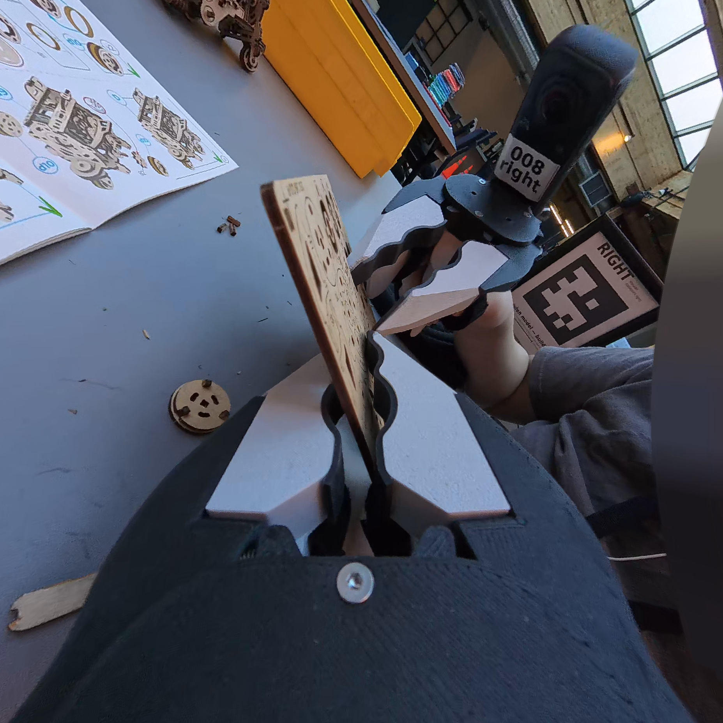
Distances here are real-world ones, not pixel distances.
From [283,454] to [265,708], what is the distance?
44mm

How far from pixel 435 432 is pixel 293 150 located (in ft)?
1.274

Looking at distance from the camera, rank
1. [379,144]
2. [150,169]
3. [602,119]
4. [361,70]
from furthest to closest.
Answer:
[379,144] → [361,70] → [150,169] → [602,119]

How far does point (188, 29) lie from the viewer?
1.007 ft

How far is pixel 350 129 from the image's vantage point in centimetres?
44.8

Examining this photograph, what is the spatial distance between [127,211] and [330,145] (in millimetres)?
381

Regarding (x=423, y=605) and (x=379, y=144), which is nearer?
(x=423, y=605)

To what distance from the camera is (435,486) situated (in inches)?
2.70

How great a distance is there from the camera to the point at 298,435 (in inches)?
3.23

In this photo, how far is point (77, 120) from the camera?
16.7 cm

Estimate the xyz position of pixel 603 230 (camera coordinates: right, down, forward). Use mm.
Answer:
(518, -280, 667)

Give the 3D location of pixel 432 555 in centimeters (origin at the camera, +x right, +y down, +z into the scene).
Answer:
(1.3, 3.5, 5.6)

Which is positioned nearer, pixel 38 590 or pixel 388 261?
pixel 38 590

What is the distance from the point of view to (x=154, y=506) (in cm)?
6.6

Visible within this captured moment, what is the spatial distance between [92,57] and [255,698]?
32.1cm

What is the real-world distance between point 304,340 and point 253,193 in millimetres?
138

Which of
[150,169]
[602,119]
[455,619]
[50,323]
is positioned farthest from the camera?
[150,169]

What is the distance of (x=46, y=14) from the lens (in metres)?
0.189

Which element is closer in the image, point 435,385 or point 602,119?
point 435,385

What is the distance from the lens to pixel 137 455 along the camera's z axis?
0.124 meters

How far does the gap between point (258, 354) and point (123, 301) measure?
0.069m

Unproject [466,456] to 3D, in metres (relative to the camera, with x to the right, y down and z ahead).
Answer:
(0.025, 0.023, 0.075)

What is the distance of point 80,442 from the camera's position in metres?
0.114
